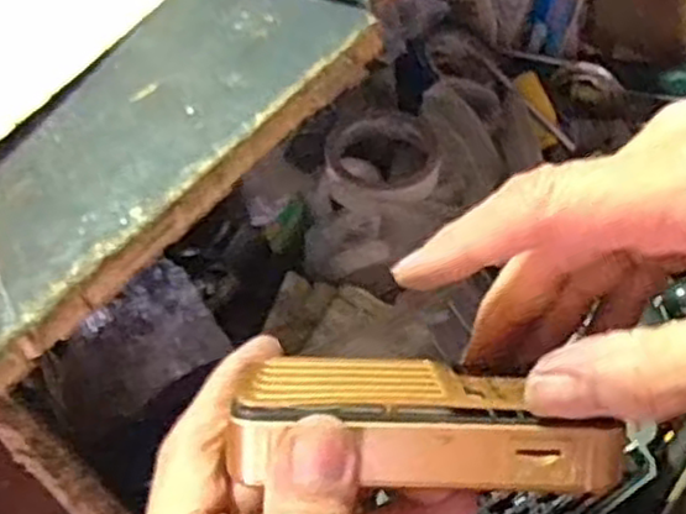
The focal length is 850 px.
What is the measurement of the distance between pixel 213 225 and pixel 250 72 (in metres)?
0.132

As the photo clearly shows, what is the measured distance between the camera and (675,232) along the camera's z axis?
21.1 centimetres

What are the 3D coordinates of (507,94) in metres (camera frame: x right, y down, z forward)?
(0.090, -0.089, 0.459)

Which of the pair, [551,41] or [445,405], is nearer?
[445,405]

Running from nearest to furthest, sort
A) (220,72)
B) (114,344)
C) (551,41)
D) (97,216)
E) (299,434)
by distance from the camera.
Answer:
(299,434), (97,216), (220,72), (114,344), (551,41)

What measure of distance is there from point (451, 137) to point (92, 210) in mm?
217

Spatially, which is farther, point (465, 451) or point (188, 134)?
point (188, 134)

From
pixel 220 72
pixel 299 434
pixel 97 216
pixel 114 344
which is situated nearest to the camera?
pixel 299 434

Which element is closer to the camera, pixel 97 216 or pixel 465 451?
pixel 465 451

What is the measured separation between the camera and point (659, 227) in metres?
0.212

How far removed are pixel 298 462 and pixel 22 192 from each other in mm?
127

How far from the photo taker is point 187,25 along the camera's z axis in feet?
0.993

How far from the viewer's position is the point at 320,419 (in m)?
0.223

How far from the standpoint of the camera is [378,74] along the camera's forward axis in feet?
1.538

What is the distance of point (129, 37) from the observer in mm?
302

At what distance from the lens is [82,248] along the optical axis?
10.16 inches

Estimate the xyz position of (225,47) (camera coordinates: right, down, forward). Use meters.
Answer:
(-0.041, -0.074, 0.296)

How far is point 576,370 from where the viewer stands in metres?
0.221

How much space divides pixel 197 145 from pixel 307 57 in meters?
0.051

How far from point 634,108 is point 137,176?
1.009ft

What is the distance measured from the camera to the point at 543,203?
222 millimetres

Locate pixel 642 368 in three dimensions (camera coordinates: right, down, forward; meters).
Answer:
(0.076, 0.028, 0.214)
